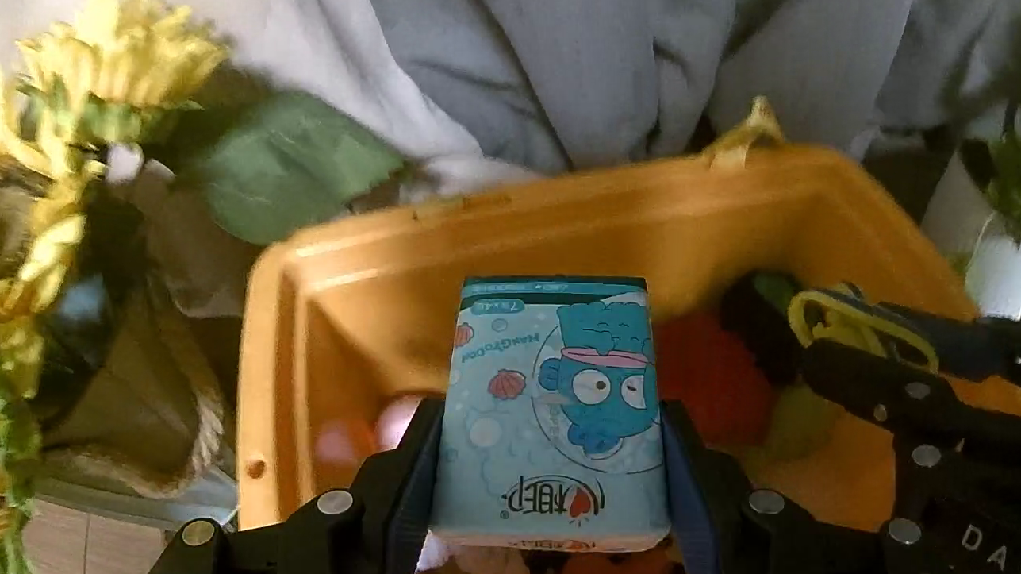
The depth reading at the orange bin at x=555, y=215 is 19.7 cm.
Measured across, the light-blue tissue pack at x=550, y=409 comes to 5.0 cm.
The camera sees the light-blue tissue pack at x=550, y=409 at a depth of 10.8 cm.
